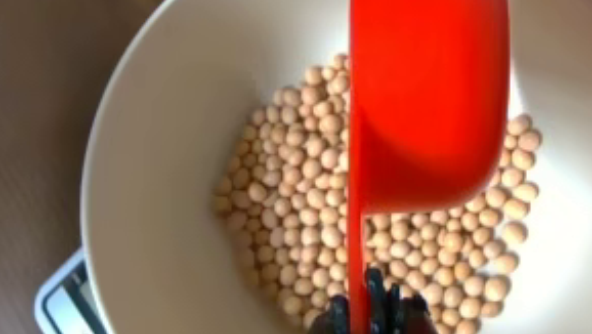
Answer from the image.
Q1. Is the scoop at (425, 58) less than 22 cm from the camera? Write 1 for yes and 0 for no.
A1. 1

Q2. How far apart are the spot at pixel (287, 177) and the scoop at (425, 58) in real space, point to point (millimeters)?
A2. 150 mm.

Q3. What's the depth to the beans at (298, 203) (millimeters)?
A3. 244 mm.

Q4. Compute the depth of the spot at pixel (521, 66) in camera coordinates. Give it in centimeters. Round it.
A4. 22 cm.

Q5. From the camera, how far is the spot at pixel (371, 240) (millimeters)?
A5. 237 mm.

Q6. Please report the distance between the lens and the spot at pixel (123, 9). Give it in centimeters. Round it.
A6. 33 cm.

